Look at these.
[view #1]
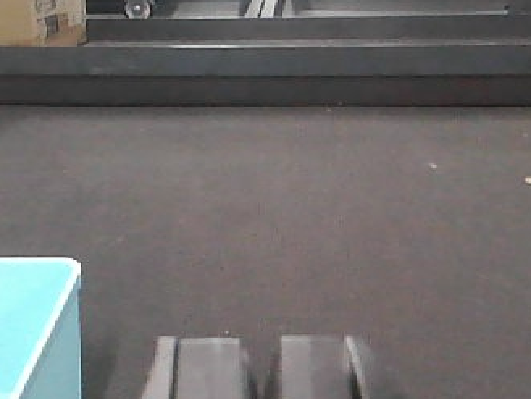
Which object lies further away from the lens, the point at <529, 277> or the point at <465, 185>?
The point at <465, 185>
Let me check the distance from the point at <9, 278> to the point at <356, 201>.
14.2 inches
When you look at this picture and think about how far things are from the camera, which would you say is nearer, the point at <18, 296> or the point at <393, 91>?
The point at <18, 296>
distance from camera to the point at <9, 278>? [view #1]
19.5 inches
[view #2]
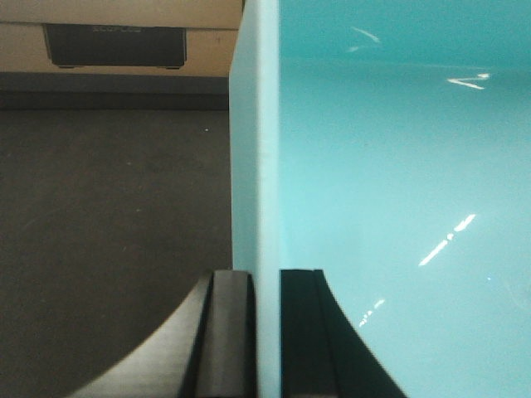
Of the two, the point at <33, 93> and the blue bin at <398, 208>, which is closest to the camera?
The blue bin at <398, 208>
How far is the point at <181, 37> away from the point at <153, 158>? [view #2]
8.9 inches
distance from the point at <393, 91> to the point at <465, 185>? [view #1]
8.6 inches
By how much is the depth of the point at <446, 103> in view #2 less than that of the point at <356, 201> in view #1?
20.9 inches
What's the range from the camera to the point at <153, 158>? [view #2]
30.5 inches
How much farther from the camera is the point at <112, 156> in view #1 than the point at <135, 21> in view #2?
5.7 inches
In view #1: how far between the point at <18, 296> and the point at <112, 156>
14.9 inches
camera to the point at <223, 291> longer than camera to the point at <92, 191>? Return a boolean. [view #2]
False
